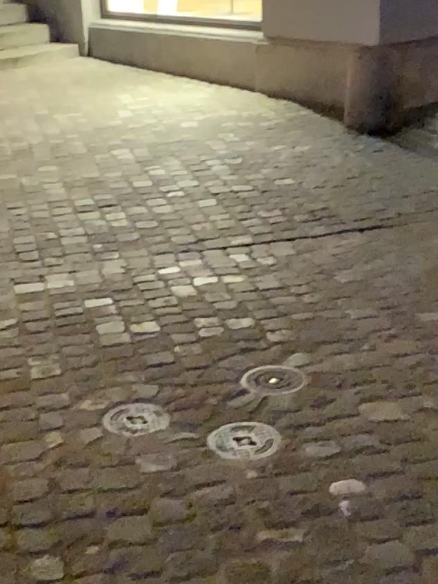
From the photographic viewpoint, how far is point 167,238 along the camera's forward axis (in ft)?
14.7

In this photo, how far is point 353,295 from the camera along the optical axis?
3.74 m

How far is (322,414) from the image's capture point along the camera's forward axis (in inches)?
114

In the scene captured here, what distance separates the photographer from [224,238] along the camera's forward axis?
175 inches

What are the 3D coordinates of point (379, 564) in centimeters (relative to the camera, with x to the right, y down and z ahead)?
(32, 54, 227)

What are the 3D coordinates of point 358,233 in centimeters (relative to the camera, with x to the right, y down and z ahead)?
(56, -24, 443)

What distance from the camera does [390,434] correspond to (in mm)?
2779

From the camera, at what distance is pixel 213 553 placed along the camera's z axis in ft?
7.60

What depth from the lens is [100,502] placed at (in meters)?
2.51

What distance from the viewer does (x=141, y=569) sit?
7.44 ft

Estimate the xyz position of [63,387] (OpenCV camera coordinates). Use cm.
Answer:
(-43, 27, 308)

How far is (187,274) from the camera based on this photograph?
4021 millimetres
